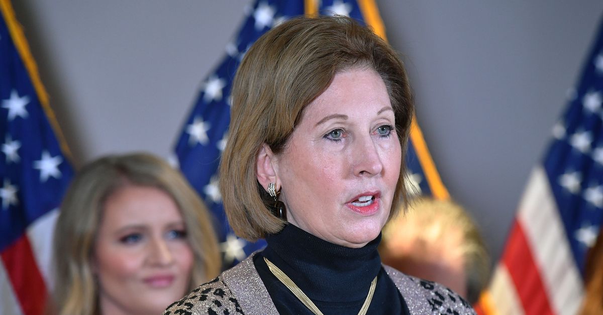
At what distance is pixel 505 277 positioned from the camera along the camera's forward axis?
23.7 ft

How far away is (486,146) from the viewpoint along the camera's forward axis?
7777 millimetres

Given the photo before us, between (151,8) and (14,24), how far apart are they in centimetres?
117

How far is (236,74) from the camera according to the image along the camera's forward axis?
3.71 metres

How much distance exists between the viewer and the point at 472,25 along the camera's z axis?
7.77 m

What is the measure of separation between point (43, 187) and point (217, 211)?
37.3 inches

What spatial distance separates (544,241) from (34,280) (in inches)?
98.6

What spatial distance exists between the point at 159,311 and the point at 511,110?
8.46ft

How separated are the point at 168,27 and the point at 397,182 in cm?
378

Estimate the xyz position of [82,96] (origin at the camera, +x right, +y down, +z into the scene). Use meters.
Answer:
(-1.10, -0.31, 7.32)

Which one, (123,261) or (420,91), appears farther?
(420,91)

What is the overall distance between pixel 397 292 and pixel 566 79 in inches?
164

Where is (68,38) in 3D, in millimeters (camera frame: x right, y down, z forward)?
(-1172, -596, 7301)

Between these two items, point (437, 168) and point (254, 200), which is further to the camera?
point (437, 168)

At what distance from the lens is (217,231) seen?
709cm

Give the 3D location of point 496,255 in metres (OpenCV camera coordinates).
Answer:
(1.04, 0.52, 7.74)

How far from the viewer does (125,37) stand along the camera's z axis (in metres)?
7.47

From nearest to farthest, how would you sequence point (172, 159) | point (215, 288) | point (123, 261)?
point (215, 288), point (123, 261), point (172, 159)

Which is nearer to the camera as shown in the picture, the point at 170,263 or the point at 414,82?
the point at 170,263

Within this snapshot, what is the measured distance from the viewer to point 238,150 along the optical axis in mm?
3568

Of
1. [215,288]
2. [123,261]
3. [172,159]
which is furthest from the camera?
[172,159]

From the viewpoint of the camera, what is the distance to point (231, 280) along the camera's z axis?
3.48m

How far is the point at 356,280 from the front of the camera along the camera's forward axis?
11.5 ft
